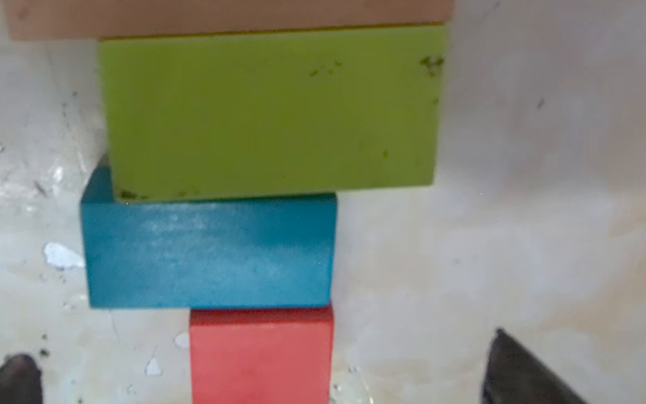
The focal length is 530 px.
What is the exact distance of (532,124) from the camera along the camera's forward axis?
11.9cm

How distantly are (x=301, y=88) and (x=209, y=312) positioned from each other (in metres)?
0.051

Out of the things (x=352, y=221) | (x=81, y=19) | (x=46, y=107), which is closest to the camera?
(x=81, y=19)

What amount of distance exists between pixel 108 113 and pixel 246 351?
0.056 meters

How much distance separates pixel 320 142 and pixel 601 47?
0.064 metres

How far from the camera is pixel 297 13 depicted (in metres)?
0.084

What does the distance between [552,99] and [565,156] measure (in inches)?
0.55

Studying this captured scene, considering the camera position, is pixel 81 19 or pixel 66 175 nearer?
pixel 81 19

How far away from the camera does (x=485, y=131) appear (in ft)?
0.388

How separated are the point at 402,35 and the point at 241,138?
1.30 inches

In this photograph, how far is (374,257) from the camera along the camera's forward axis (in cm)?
13.1

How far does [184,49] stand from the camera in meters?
0.084

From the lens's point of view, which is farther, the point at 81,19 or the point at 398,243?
the point at 398,243

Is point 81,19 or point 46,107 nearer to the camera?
point 81,19

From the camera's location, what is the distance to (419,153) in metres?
0.101

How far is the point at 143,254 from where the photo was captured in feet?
0.345

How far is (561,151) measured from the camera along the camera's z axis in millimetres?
124

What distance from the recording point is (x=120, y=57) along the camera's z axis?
8.3 cm

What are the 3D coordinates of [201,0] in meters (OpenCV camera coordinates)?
(-0.020, -0.031, 0.081)

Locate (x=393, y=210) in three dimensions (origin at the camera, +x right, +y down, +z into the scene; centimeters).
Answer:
(1.5, 0.1, 12.5)

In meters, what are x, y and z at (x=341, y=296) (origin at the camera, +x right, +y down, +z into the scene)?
(0.004, 0.020, 0.135)

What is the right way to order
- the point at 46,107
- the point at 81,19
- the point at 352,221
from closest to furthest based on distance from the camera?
the point at 81,19 < the point at 46,107 < the point at 352,221
